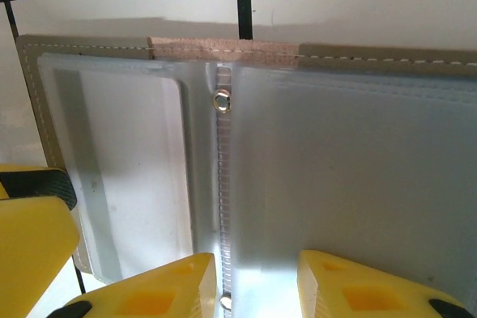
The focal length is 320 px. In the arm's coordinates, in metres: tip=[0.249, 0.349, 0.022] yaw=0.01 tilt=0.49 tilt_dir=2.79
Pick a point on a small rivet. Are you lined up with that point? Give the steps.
Small rivet: at (221, 97)
Spot straight below the gripper: (259, 265)
Error right in the image ≈ -0.010 m
Error up in the image ≈ 0.049 m
Image right, in the arm's axes = (cos(yaw), sin(yaw)) = (cos(0.01), sin(0.01)) = (1.000, 0.010)
Image up, in the arm's axes = (-sin(yaw), cos(yaw)) = (-0.010, 1.000)
Move = error right * image right + error up * image up = -0.010 * (1.000, 0.010) + 0.049 * (-0.010, 1.000) = (-0.010, 0.049) m
Target = tip + move = (0.249, 0.349) + (-0.010, 0.049) = (0.239, 0.398) m
Length of the move = sqrt((-0.010)^2 + 0.049^2) = 0.050 m
Lined up (within 0.02 m)? 0.050 >= 0.02, so no
